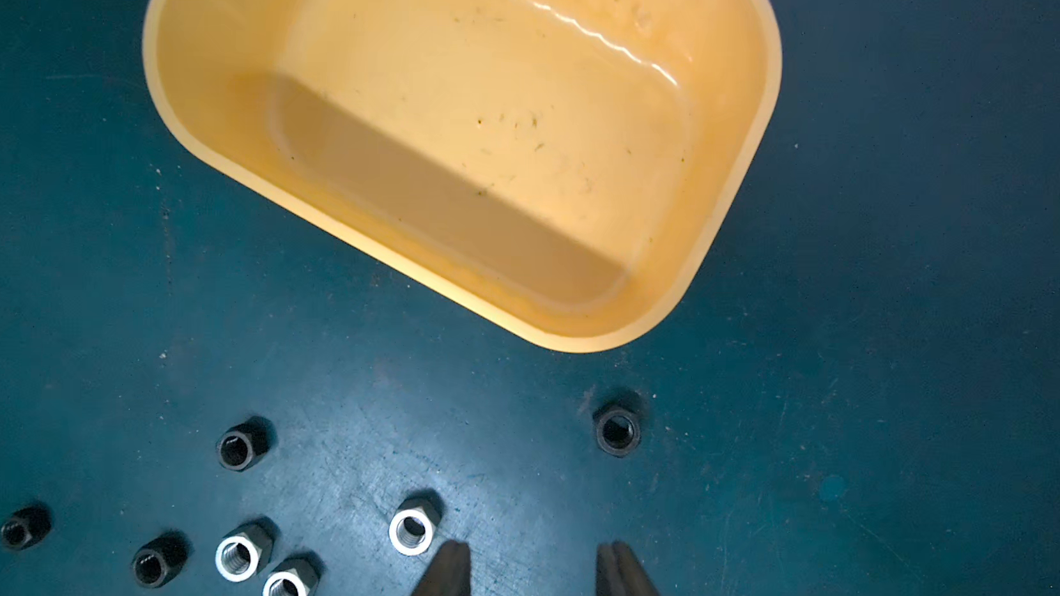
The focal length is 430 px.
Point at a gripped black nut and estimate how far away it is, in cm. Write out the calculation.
Pixel: (620, 432)
Opposite edges: (617, 404), (617, 456)
Size in pixels = 456 − 404 = 52 px
Physical size ≈ 2.6 cm
Depth = focal length × physical size / size in pixels = 430 × 2.6 / 52 = 21.5 cm
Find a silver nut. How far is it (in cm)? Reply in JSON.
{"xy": [291, 584], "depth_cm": 24.1}
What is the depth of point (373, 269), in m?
0.242
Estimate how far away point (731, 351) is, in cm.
23.5
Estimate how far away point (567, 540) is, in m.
0.237
